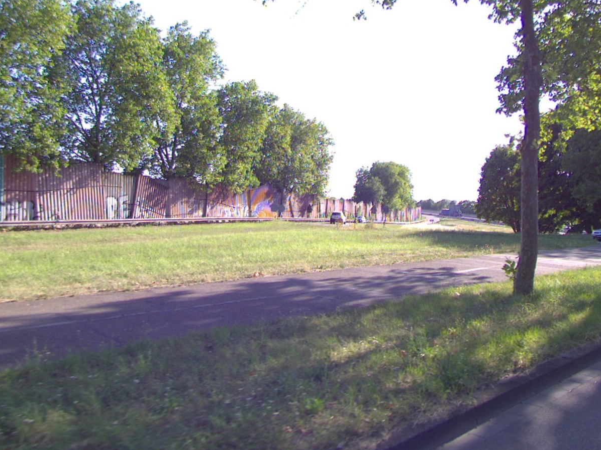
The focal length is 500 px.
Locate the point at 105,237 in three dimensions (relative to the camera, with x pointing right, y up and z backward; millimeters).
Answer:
(-9320, -551, -23522)

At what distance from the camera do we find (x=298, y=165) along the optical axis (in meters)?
73.3

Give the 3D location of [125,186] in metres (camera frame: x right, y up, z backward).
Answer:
(-14.89, 3.12, -41.77)

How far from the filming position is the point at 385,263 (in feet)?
46.0

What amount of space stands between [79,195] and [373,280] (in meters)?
31.7

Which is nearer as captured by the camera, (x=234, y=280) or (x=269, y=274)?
(x=234, y=280)

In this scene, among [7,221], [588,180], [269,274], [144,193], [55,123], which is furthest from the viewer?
[588,180]

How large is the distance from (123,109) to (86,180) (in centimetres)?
636

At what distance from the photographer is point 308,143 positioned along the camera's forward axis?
72.4 m

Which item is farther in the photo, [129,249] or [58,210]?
[58,210]

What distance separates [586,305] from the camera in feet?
23.6

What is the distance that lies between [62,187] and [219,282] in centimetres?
2986

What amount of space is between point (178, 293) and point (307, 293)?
7.58 feet

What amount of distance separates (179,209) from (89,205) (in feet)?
38.9

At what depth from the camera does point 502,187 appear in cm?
7737

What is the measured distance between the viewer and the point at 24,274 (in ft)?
33.5

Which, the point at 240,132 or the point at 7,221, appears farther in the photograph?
the point at 240,132

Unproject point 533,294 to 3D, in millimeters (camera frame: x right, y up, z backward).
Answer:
(3673, -1051, -8068)

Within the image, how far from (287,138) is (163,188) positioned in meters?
24.1

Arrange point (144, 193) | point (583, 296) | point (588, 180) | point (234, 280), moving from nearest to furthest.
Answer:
1. point (583, 296)
2. point (234, 280)
3. point (144, 193)
4. point (588, 180)

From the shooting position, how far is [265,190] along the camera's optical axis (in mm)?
67777

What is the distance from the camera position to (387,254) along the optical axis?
16.7 meters

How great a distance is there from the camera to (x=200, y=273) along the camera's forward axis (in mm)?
10787
